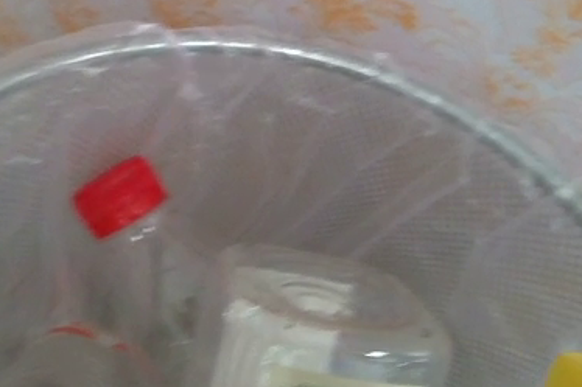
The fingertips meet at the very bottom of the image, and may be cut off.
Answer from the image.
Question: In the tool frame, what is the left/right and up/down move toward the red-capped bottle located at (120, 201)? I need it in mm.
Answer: left 43; down 39

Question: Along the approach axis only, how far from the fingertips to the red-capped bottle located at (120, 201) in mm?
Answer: 120

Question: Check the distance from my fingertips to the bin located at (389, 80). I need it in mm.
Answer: 139

